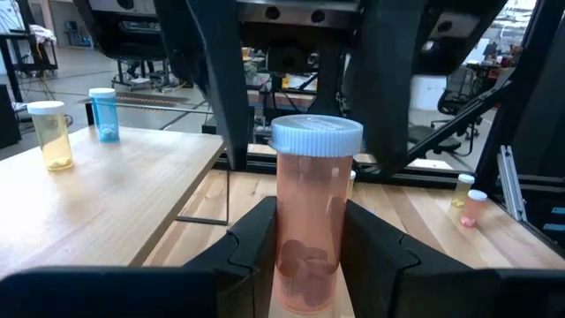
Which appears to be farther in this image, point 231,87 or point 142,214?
point 142,214

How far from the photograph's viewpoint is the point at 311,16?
4.98 inches

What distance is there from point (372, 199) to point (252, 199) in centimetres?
23.4

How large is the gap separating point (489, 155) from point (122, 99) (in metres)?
4.523

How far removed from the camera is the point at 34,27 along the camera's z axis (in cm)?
370.1

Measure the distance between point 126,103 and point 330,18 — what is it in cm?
442.4

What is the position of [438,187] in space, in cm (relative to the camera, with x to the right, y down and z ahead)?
(33.8, 5.7, 62.6)

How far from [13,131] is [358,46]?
3.683 metres

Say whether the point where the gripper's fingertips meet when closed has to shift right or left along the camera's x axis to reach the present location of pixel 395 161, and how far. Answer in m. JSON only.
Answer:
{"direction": "right", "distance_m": 0.028}

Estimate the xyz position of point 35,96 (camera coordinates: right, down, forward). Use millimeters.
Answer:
(-3116, -812, 3543)

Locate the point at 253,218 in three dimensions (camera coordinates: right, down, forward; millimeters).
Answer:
(-9, 17, 84)

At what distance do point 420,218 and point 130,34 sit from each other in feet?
1.705

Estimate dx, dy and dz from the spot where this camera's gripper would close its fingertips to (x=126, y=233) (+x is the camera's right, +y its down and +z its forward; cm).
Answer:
(-11.9, 3.0, 8.6)

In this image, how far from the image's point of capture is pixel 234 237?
7.2 centimetres

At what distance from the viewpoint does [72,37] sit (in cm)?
482.2

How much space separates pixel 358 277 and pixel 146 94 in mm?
5088

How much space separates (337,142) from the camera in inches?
3.16

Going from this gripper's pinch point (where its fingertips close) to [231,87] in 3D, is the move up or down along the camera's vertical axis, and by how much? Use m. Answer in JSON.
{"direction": "up", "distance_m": 0.044}

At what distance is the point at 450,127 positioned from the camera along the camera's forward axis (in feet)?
1.869

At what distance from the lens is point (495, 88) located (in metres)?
0.545

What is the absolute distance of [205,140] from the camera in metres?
0.380

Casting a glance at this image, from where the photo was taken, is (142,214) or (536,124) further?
(536,124)

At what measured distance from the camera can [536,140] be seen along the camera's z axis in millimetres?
1955

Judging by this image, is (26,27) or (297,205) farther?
(26,27)

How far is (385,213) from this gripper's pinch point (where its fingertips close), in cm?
45.2

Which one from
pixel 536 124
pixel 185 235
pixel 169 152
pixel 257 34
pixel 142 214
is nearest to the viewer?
pixel 257 34

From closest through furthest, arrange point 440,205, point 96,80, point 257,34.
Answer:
point 257,34 → point 440,205 → point 96,80
